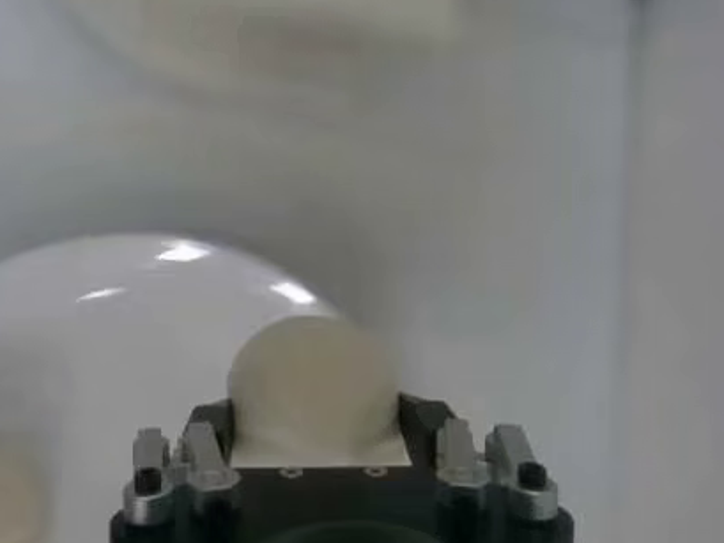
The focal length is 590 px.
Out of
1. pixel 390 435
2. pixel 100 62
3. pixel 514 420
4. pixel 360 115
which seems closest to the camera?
pixel 390 435

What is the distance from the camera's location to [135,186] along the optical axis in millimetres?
316

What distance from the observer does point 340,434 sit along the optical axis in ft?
0.697

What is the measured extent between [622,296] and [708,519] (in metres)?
0.176

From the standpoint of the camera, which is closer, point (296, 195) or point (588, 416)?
point (296, 195)

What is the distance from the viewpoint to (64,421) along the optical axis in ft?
0.958

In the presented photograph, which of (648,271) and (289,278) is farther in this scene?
(648,271)

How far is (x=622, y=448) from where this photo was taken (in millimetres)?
448

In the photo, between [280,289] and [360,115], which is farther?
[360,115]

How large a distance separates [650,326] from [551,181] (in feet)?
0.435

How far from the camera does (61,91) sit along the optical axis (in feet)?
0.990

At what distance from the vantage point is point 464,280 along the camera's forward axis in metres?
0.401

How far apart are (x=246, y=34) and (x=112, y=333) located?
19.3 cm

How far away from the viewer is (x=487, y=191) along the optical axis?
41.0 cm

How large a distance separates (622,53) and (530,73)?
86 mm

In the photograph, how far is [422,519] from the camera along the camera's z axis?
0.145 meters

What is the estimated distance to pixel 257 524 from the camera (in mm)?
137

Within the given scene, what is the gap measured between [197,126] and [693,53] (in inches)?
15.29

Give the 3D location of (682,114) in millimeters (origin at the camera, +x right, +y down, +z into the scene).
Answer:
(241, -120, 474)

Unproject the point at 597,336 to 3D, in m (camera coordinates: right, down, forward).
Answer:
(0.169, 0.048, 0.444)

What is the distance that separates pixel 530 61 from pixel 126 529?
40.3cm

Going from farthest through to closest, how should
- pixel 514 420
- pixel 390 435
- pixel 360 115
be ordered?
pixel 514 420
pixel 360 115
pixel 390 435

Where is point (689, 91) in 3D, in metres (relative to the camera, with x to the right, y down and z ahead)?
(0.248, -0.138, 0.477)
